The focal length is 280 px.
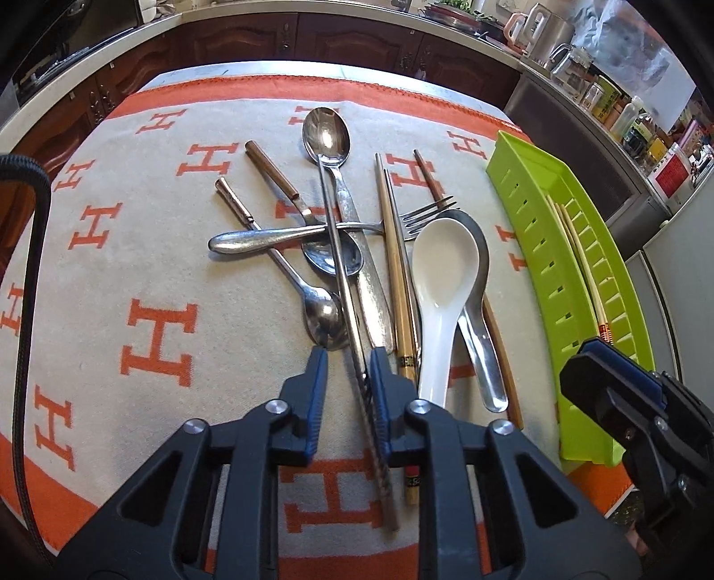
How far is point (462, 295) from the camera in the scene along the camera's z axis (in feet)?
0.480

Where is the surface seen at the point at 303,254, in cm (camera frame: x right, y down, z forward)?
(-2.7, -1.4, 15.6)

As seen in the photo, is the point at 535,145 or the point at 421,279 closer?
the point at 421,279

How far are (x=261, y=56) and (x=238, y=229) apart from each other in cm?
76.5

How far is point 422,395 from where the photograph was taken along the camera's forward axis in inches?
4.60

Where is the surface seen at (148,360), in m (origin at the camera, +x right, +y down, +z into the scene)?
(-0.104, 0.042, 0.109)

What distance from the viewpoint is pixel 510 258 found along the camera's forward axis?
18.9 cm

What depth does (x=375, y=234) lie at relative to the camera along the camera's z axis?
17.4 cm

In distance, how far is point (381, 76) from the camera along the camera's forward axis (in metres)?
0.355

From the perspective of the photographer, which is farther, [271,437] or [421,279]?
[421,279]

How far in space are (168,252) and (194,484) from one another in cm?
13.8

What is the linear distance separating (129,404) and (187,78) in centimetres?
44.0

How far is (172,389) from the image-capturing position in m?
0.106

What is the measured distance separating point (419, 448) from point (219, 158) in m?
0.227

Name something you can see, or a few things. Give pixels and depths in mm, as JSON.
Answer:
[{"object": "fork", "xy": [424, 214], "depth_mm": 190}, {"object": "cloth", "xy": [133, 249], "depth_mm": 136}, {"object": "white ceramic spoon", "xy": [441, 277], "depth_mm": 154}, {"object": "metal chopstick", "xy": [346, 294], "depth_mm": 137}]

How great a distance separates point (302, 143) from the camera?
21.1cm

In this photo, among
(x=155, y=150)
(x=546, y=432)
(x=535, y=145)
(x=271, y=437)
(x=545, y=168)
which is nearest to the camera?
(x=271, y=437)

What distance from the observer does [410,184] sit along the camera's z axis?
207 mm
